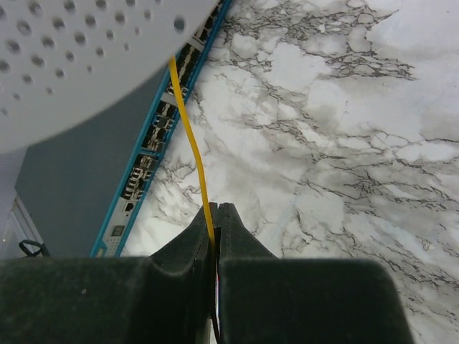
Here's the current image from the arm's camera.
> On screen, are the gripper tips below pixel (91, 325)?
No.
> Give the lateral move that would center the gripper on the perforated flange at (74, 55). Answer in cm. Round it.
I'd say 3 cm to the left.
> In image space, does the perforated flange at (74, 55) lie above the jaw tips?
Yes.
